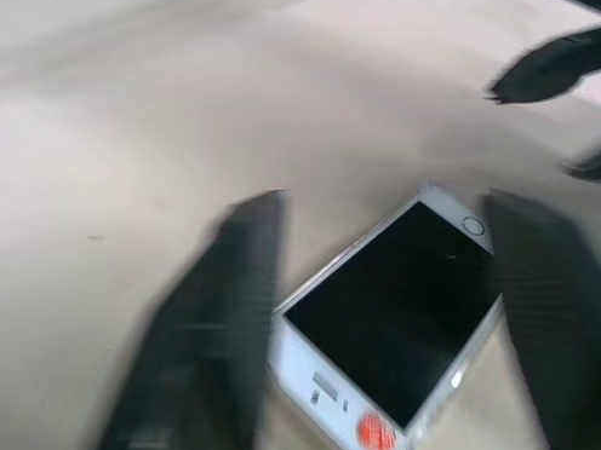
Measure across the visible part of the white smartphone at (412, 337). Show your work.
Real span ≈ 6.1 cm
Edges: (336, 257), (457, 384)
Span in the image = sqrt((457 - 336)^2 + (384 - 257)^2) = 175 px
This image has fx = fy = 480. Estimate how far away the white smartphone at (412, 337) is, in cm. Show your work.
Depth = focal length * real span / span in the image = 480 * 6.1 / 175 = 16.7 cm
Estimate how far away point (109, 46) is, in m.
0.252
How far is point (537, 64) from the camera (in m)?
0.212
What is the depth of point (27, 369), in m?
0.126
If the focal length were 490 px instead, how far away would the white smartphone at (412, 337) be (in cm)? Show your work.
Depth = focal length * real span / span in the image = 490 * 6.1 / 175 = 17.1 cm
